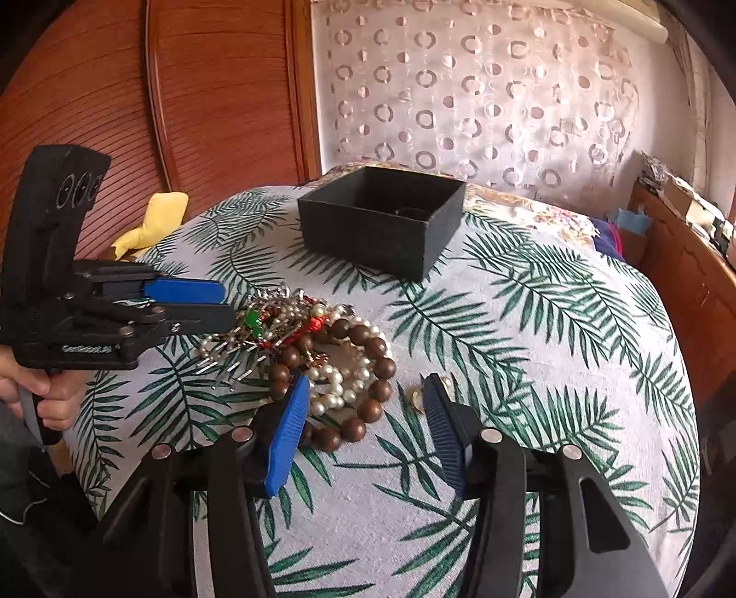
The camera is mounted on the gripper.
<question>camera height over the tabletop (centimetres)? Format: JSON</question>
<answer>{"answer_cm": 14.7}</answer>
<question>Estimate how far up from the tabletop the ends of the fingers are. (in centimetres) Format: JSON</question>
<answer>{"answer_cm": 3.2}</answer>
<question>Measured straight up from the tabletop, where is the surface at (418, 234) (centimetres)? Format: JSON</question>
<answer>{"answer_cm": 4.6}</answer>
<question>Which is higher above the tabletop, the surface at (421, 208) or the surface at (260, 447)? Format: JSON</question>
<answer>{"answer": "surface at (260, 447)"}</answer>
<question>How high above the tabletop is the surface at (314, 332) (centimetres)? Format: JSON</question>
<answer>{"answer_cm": 1.7}</answer>
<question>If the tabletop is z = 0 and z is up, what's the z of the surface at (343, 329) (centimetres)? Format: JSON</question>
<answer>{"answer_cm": 1.7}</answer>
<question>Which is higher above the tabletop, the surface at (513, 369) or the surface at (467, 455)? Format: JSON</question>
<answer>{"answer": "surface at (467, 455)"}</answer>
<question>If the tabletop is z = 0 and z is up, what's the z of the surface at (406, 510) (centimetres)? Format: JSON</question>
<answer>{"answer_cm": 0.0}</answer>
